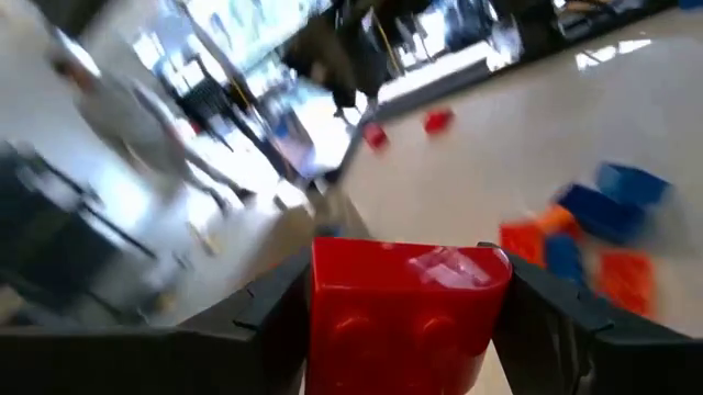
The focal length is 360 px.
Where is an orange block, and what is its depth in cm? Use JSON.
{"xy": [626, 278], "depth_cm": 25.1}
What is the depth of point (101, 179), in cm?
305.2
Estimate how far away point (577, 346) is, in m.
0.060
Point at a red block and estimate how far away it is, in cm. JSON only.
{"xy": [409, 296], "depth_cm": 6.8}
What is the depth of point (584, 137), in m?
0.403
